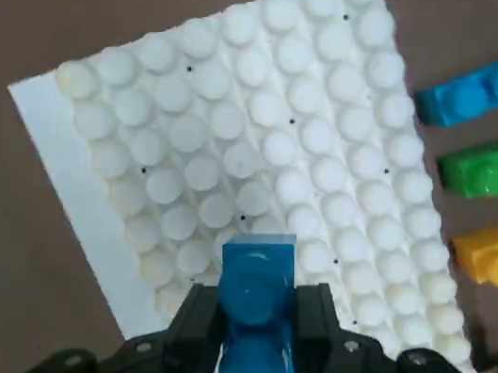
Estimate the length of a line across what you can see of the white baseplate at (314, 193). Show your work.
True size: about 24.8 cm
Endpoints: (124, 238), (423, 168)
Size in pixels = sqrt((423 - 124)^2 + (238 - 168)^2) = 307 px
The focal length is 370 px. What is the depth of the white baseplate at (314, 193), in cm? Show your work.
Depth = focal length * true size / size in pixels = 370 * 24.8 / 307 = 29.9 cm
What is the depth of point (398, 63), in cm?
26.9
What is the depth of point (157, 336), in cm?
10.8
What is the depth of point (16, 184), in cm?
30.2
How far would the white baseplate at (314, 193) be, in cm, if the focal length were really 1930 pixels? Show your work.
Depth = focal length * true size / size in pixels = 1930 * 24.8 / 307 = 155.9 cm
